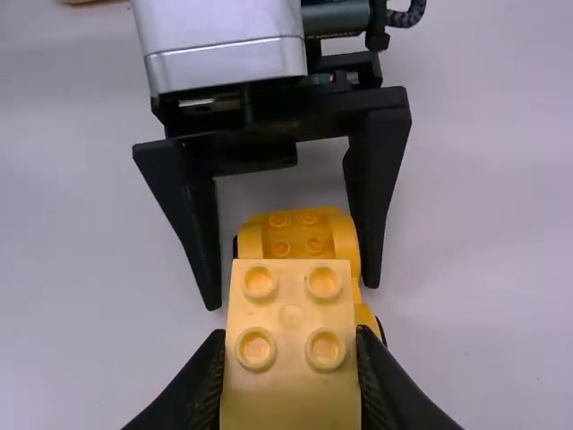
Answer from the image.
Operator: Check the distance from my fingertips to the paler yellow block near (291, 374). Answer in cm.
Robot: Around 1.4 cm
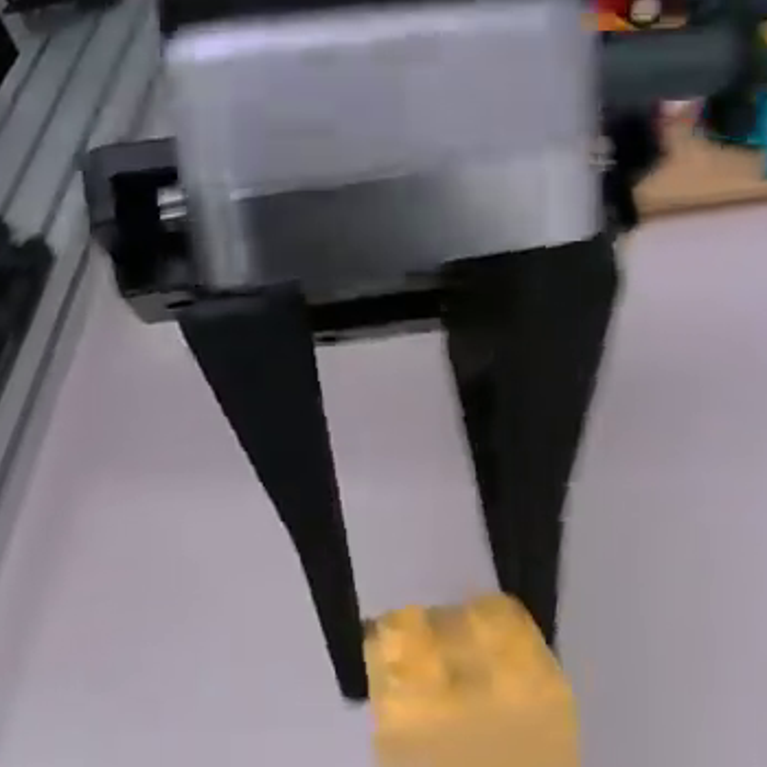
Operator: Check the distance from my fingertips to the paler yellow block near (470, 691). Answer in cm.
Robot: Around 4.6 cm
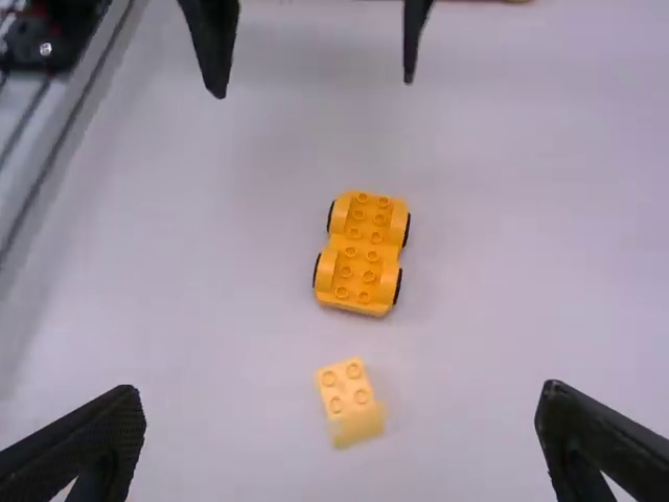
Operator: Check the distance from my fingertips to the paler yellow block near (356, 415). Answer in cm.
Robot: Around 16.8 cm
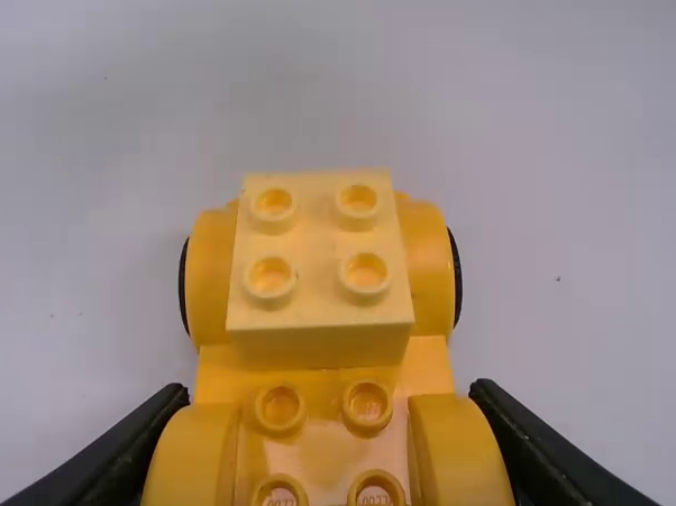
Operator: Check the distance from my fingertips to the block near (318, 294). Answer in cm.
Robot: Around 3.3 cm
